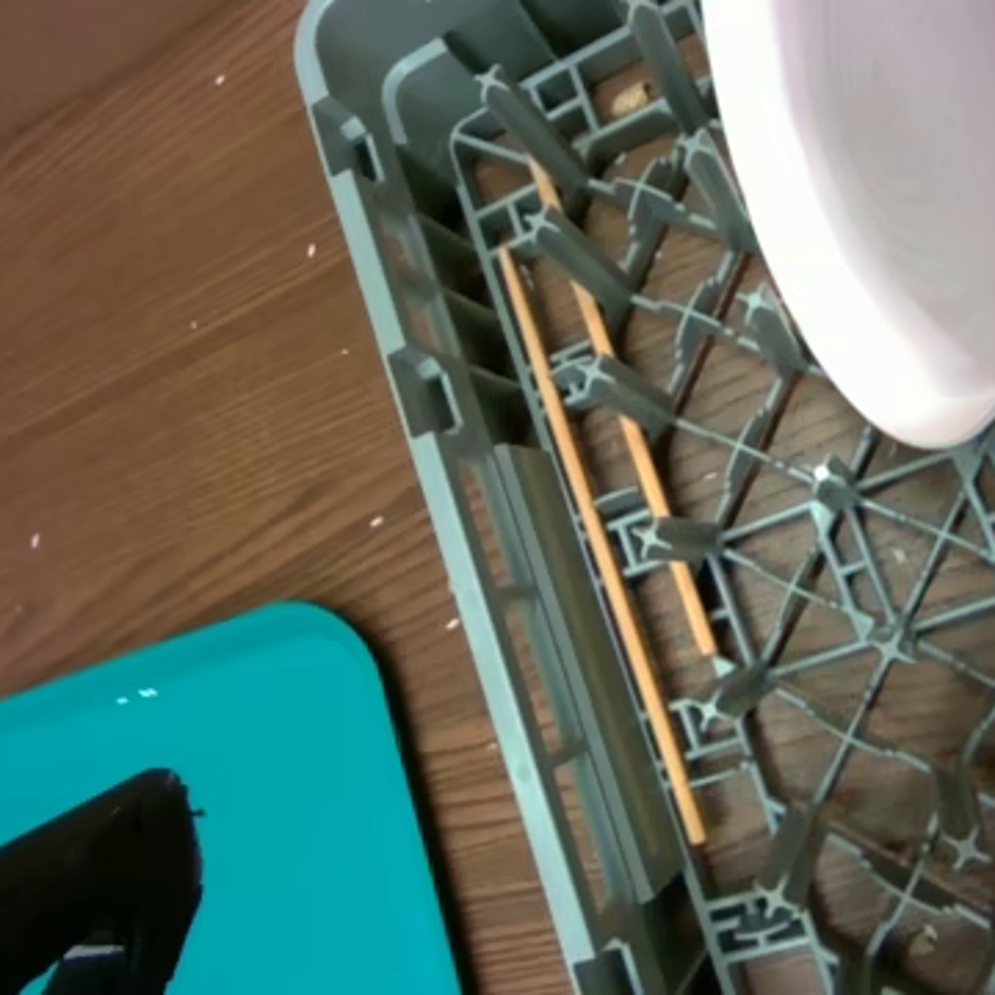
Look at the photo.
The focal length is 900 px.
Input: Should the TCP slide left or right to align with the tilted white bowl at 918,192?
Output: Right
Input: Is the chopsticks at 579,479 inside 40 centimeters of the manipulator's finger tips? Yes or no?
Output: Yes
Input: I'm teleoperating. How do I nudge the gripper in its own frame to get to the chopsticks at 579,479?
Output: Left: 1.7 centimeters / down: 6.7 centimeters / forward: 24.4 centimeters
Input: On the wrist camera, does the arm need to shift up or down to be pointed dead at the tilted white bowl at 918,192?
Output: Up
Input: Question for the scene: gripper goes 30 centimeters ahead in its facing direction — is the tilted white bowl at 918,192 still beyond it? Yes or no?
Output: No
